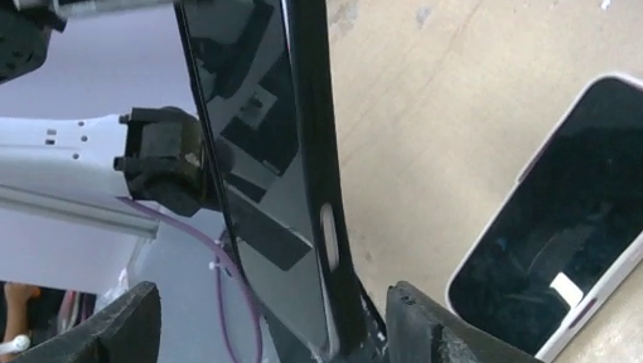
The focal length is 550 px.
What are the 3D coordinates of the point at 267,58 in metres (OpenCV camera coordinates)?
(-0.015, -0.032, 0.148)

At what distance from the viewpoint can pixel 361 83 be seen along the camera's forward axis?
48.3 cm

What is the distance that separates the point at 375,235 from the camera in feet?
1.361

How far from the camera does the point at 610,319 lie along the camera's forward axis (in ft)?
0.839

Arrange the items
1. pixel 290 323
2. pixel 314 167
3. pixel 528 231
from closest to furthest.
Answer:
pixel 314 167 < pixel 290 323 < pixel 528 231

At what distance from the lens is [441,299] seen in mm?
342

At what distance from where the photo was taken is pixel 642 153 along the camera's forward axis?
253 millimetres

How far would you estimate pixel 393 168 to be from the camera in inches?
16.43

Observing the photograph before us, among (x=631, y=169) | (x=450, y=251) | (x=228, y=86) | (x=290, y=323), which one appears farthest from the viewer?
(x=450, y=251)

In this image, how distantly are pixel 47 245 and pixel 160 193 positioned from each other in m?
0.621

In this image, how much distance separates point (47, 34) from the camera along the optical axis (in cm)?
32.3

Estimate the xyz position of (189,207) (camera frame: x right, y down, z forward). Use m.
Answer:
(-0.125, 0.025, 0.511)

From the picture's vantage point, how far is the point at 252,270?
0.683 feet

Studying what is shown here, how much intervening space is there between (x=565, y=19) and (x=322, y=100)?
9.15 inches

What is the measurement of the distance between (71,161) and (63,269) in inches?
26.03

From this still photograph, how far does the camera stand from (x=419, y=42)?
43.1 centimetres

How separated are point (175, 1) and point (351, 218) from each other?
29.8cm

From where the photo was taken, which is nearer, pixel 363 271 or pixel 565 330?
pixel 565 330

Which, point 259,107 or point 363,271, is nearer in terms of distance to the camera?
point 259,107

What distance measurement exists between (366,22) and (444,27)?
0.108m

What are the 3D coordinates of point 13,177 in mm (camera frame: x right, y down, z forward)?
(-280, -5, 478)

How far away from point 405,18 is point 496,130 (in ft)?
0.502

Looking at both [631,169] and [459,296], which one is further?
[459,296]
